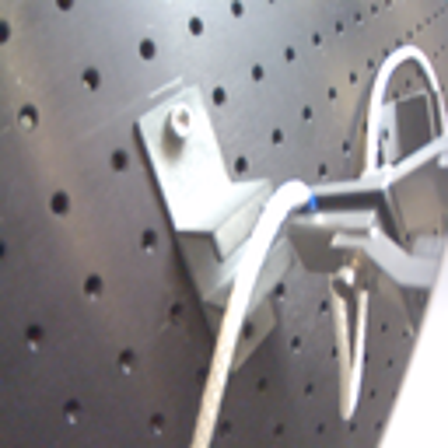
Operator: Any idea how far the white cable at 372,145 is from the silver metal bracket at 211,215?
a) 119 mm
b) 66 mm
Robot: a
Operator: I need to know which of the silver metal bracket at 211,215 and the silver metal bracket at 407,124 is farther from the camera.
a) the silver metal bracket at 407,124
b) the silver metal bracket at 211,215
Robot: a
